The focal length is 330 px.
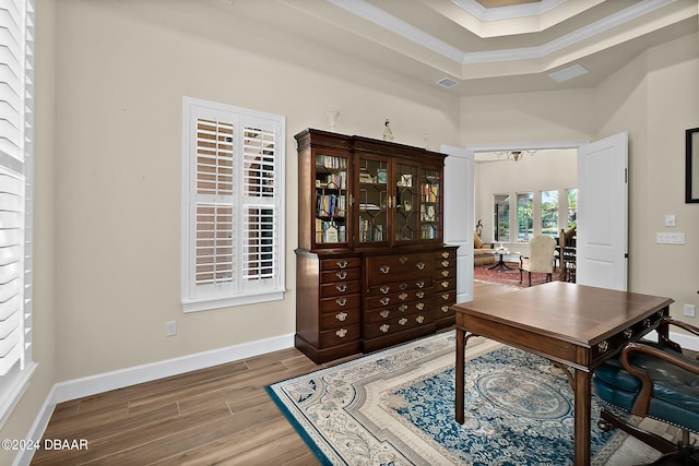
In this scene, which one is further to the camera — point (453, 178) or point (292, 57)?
point (453, 178)

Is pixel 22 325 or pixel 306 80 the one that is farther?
pixel 306 80

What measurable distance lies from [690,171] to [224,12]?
4855 millimetres

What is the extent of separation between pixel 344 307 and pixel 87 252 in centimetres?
213

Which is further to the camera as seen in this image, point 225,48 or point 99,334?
point 225,48

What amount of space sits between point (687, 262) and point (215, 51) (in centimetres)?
516

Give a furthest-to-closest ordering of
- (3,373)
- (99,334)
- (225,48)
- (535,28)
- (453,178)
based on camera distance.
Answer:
(453,178) → (535,28) → (225,48) → (99,334) → (3,373)

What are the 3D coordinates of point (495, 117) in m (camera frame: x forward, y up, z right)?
(4.80, 1.70, 2.15)

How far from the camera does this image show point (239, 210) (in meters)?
3.06

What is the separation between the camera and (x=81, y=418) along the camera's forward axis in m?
2.16

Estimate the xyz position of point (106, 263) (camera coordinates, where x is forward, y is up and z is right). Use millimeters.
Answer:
(2531, -238, -1888)

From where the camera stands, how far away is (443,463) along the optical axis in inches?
68.5

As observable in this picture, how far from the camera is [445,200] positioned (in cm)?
456

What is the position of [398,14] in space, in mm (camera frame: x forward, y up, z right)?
(3412, 2288, 509)

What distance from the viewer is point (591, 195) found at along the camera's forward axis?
13.9 feet

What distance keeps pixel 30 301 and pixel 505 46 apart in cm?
505

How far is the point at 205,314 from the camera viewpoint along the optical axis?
9.62 feet

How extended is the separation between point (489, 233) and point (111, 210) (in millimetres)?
10610

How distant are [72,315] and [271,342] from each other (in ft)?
5.27

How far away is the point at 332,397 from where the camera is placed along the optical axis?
2406 millimetres

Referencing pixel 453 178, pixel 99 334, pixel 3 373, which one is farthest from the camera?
pixel 453 178

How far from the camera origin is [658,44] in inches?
138

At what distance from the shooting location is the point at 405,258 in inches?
140
